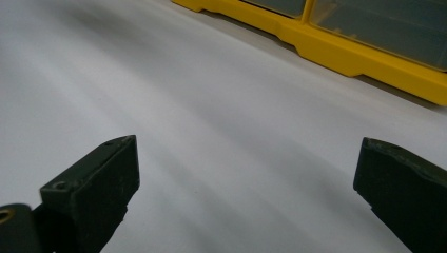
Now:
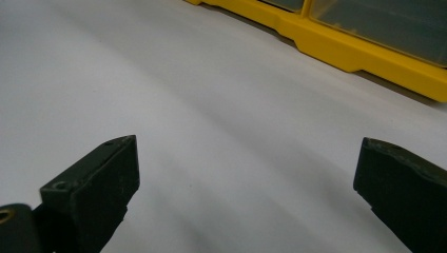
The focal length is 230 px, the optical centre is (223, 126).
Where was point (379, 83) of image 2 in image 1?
[379, 87]
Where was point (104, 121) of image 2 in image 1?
[109, 129]
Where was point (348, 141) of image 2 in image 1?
[350, 146]
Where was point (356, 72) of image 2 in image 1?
[357, 76]
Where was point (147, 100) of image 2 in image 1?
[150, 107]
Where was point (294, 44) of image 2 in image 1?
[295, 50]
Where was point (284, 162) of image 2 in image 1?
[287, 168]
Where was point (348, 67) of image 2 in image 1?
[349, 72]
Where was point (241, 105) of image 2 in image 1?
[244, 111]
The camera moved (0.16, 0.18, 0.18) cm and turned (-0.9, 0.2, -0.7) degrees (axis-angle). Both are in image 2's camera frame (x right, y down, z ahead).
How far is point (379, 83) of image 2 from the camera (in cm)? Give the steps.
In image 1: (379, 87)
Lens distortion: small
Without the rotation = (379, 87) rotated by (0.9, -0.2, 0.7) degrees = (379, 85)
Parallax in y = 85 - 83 = 2 px, too small to triangulate
Estimated depth ≈ 19.0 cm
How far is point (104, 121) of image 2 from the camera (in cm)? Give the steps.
In image 1: (109, 129)
Lens distortion: small
Without the rotation = (109, 129) rotated by (0.9, -0.2, 0.7) degrees = (108, 124)
Parallax in x = 108 - 104 = 4 px, too small to triangulate
Estimated depth ≈ 16.4 cm
